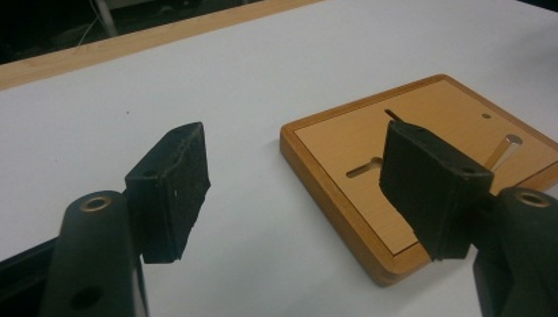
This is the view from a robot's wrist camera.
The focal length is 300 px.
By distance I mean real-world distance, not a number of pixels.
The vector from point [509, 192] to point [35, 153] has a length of 27.5 cm.
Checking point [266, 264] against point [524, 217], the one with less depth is point [524, 217].
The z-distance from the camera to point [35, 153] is 21.4 cm.
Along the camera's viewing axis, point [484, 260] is 6.9 cm out.
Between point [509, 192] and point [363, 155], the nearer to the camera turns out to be point [509, 192].
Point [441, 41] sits 35.6 cm from the camera.
